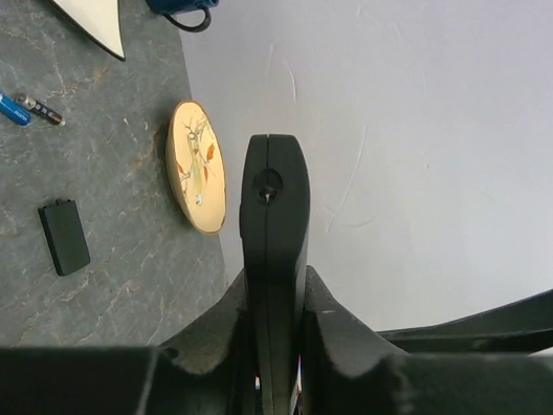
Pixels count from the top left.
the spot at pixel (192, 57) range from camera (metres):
0.701
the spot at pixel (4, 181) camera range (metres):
0.289
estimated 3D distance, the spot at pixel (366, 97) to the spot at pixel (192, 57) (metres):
0.299
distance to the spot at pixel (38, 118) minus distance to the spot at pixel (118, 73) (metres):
-0.135
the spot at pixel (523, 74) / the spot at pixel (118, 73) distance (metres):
0.591
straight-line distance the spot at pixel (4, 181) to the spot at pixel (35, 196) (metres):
0.028
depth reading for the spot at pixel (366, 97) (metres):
0.680
